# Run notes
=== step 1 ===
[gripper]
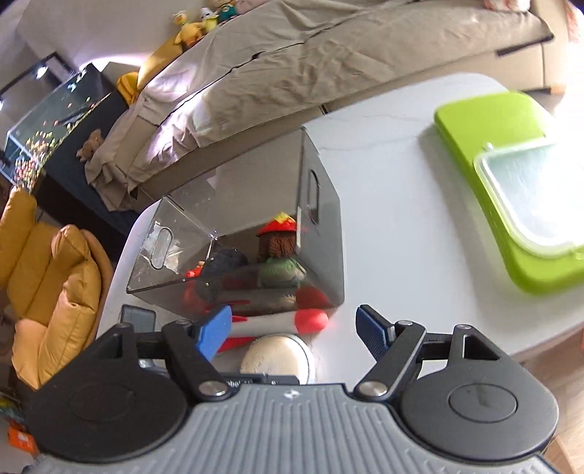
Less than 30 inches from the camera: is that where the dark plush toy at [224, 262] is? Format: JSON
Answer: {"value": true}
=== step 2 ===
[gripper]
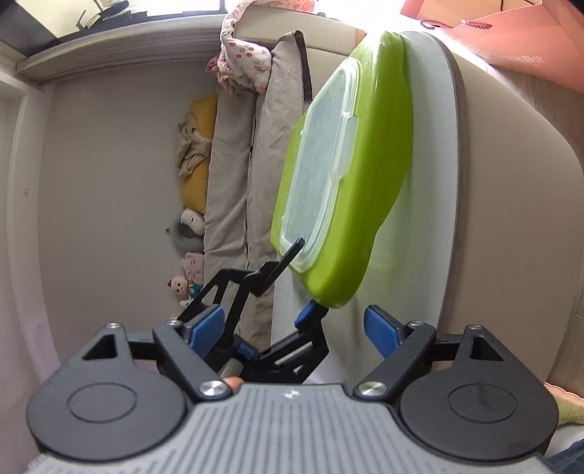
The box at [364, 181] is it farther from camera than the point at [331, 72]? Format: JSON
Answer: {"value": false}
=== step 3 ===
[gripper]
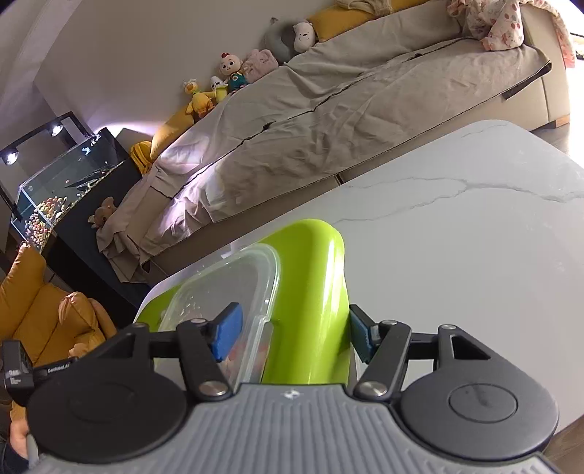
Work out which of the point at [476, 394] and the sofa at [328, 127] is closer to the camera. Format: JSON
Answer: {"value": "point at [476, 394]"}
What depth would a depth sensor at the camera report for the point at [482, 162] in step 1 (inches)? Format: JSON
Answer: {"value_in": 11.5}
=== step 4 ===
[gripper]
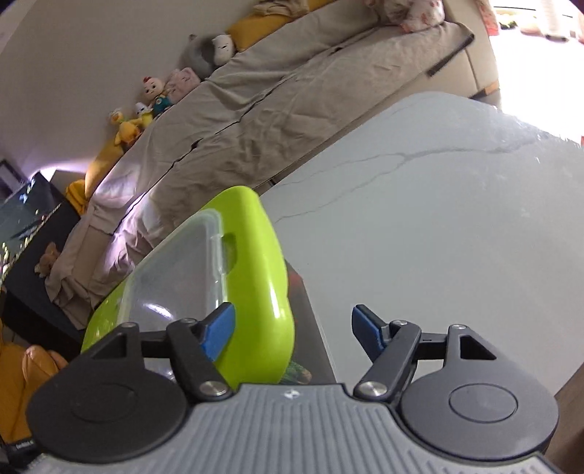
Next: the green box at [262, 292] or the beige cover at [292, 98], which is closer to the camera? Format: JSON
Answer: {"value": "green box"}
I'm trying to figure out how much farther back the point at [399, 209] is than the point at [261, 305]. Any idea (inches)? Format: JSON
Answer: {"value_in": 7.3}
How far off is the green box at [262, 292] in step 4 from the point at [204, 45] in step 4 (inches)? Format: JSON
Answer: {"value_in": 66.8}
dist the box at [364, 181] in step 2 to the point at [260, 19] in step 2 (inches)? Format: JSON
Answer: {"value_in": 50.1}
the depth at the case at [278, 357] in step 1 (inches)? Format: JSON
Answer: {"value_in": 11.9}
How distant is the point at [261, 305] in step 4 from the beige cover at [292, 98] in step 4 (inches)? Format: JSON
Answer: {"value_in": 37.3}
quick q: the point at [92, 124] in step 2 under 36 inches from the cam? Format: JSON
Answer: {"value": false}
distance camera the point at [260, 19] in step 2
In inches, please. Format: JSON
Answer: {"value_in": 35.8}
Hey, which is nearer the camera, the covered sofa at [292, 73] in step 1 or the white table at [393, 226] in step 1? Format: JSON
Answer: {"value": "white table"}
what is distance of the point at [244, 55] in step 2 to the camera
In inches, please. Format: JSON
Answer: {"value_in": 37.5}
